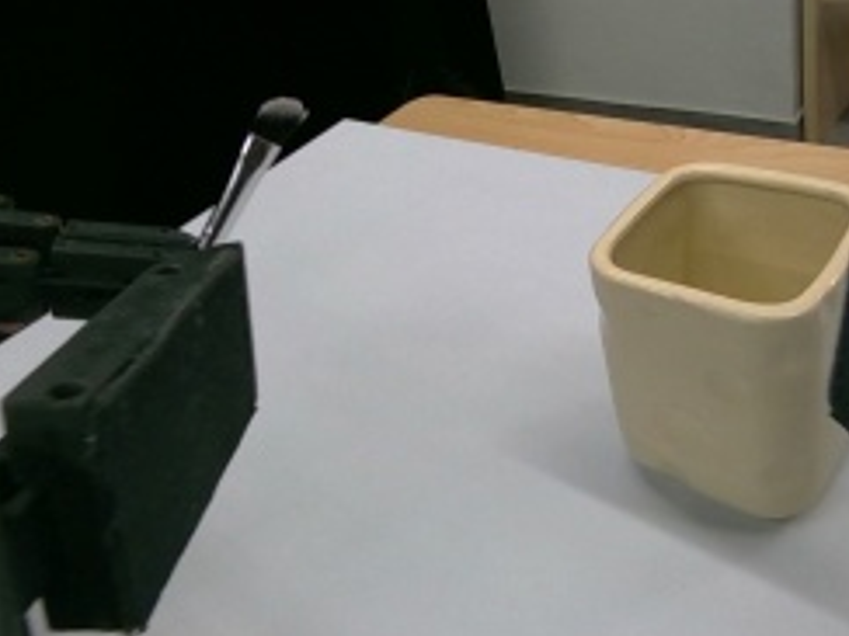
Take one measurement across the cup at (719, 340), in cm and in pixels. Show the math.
Real size ≈ 12.4 cm
Edges: (700, 491), (742, 167)
Size in pixels = √((742 - 700)² + (491 - 167)²) = 327 px
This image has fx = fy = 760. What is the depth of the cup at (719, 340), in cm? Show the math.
Distance = focal length × real size / size in pixels = 760 × 12.4 / 327 = 28.8 cm
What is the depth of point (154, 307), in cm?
7.9
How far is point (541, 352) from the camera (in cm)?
38.9
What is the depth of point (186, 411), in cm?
7.7
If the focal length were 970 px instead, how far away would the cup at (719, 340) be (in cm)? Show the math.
Distance = focal length × real size / size in pixels = 970 × 12.4 / 327 = 36.8 cm
